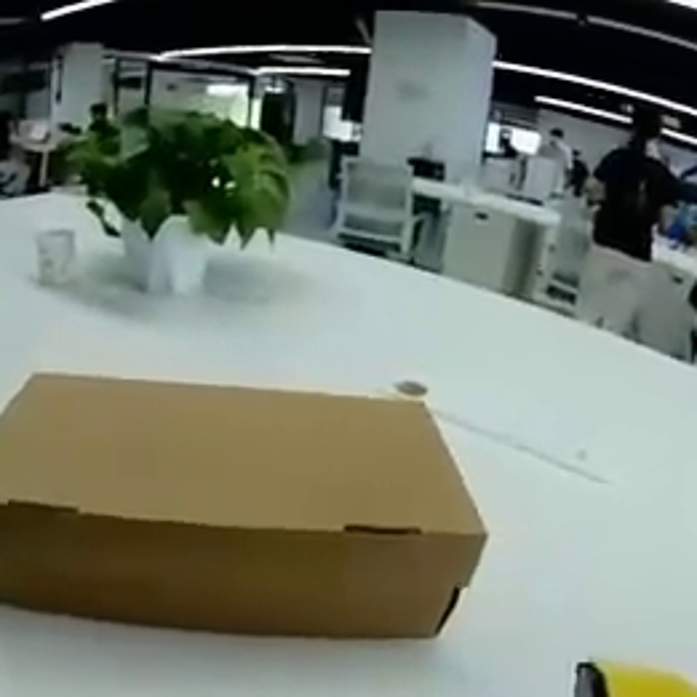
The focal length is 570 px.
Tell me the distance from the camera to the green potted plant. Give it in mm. 759
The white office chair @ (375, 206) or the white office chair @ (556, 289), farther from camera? white office chair @ (375, 206)
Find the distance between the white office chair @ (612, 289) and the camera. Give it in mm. 2428
